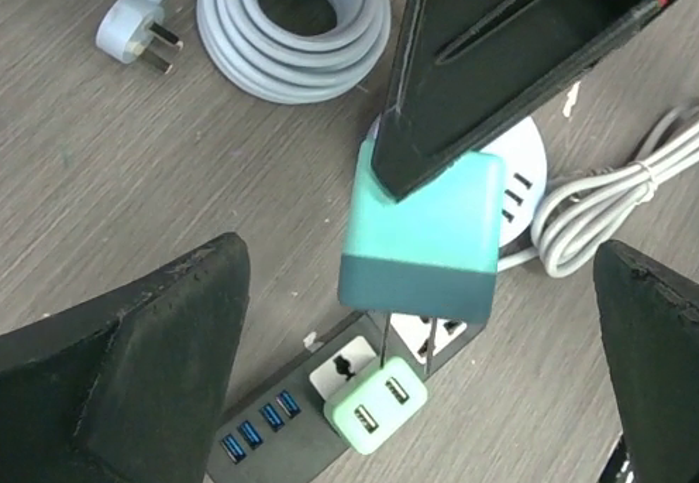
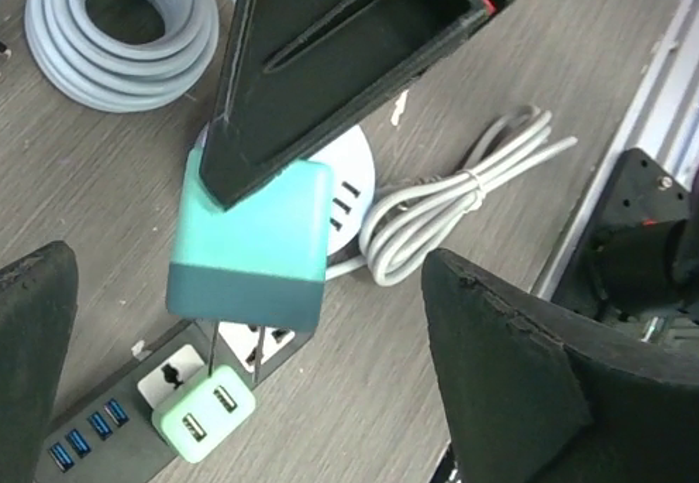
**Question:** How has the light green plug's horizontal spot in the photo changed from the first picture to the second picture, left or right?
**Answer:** left

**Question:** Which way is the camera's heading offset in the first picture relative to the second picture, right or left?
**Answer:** left

